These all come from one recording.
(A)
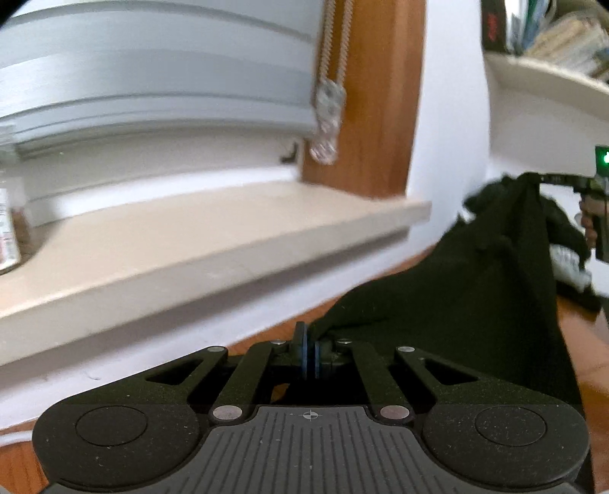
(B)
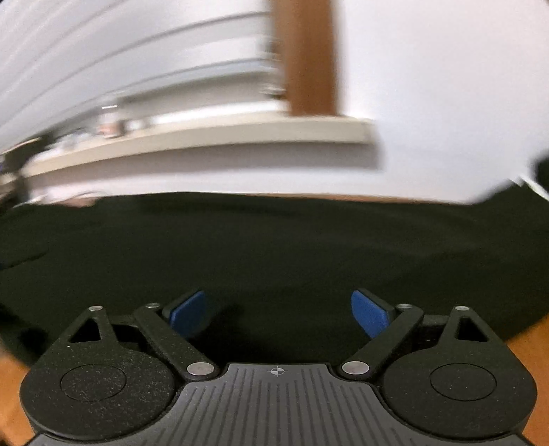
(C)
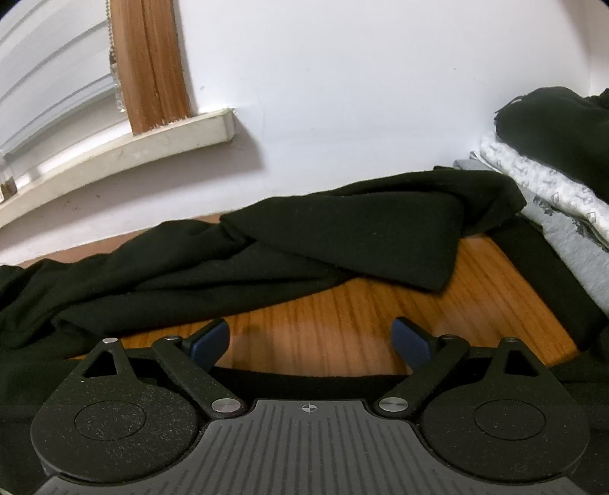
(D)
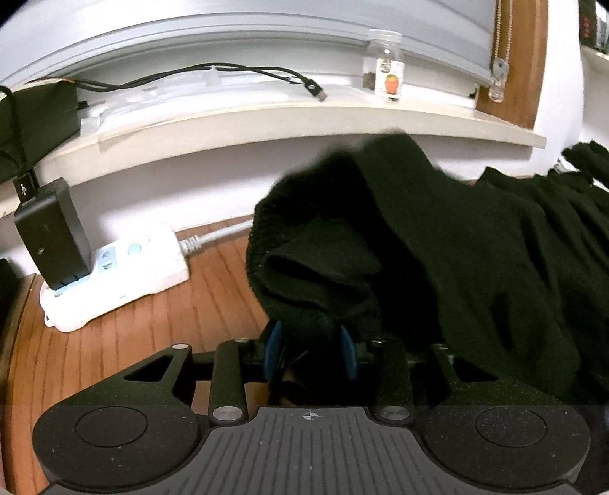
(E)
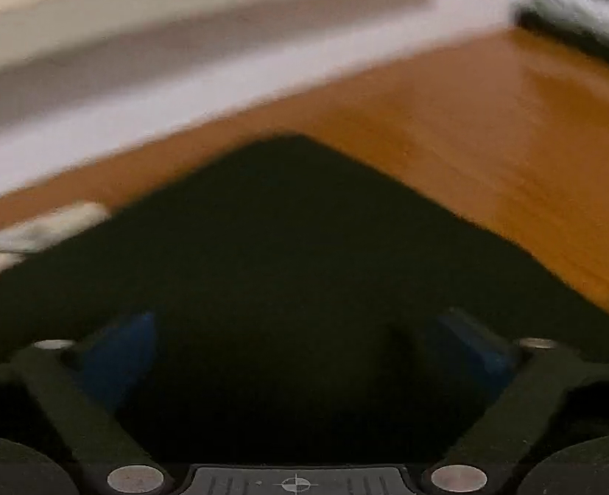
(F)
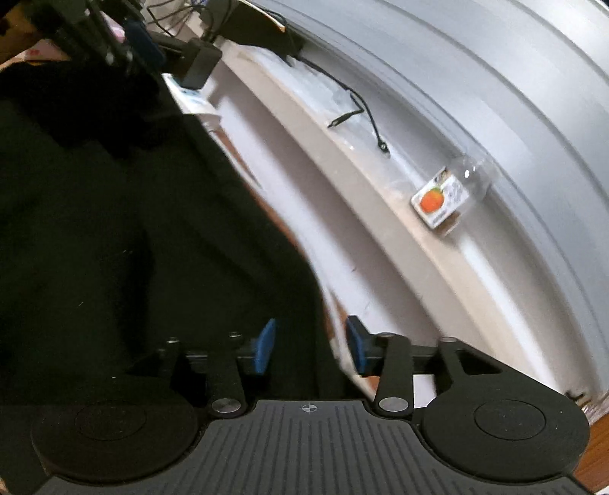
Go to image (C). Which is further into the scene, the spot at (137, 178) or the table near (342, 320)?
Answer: spot at (137, 178)
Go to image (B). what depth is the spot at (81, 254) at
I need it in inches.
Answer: 9.1
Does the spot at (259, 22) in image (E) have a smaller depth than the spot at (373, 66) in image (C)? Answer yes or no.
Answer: No.
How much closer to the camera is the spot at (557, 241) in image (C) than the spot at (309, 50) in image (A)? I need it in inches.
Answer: 2.7
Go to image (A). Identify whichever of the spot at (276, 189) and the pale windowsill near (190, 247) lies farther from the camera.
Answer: spot at (276, 189)
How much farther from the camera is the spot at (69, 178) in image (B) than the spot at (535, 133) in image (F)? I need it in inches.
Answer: 9.3
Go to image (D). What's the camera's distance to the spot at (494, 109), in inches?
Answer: 16.6
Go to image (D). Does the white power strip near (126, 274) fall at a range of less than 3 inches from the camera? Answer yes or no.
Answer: No.
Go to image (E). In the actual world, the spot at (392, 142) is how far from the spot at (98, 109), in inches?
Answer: 7.2
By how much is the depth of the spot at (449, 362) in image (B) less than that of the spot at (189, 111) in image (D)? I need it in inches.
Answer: 4.8
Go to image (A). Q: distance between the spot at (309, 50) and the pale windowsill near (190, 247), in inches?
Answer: 9.8
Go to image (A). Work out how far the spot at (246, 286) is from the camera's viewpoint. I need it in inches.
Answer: 9.1
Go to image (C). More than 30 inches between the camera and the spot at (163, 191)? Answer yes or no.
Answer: No.
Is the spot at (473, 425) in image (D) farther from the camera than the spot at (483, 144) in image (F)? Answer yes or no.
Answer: No.
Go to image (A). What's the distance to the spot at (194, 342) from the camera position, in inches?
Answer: 8.3
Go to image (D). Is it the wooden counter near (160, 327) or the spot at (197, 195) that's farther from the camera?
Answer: spot at (197, 195)
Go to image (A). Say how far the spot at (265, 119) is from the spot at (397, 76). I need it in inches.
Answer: 5.7
